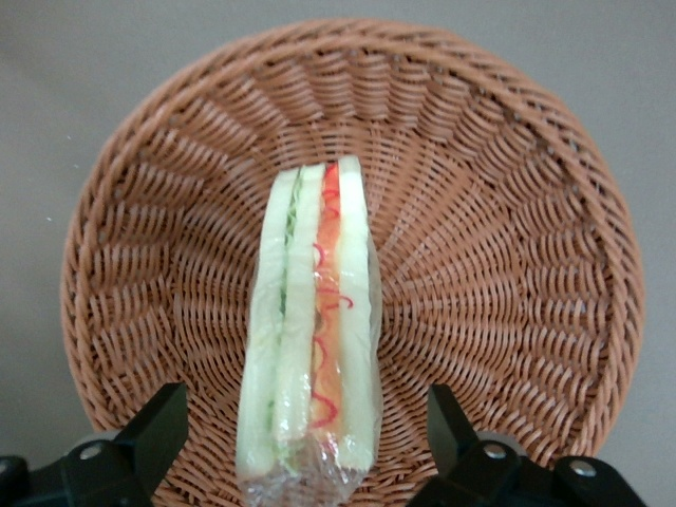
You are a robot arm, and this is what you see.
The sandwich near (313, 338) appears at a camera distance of 157 mm.
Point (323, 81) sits 203 mm from the camera.
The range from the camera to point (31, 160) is 252 mm.
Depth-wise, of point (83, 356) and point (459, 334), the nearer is point (83, 356).
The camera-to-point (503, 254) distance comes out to 237 mm.
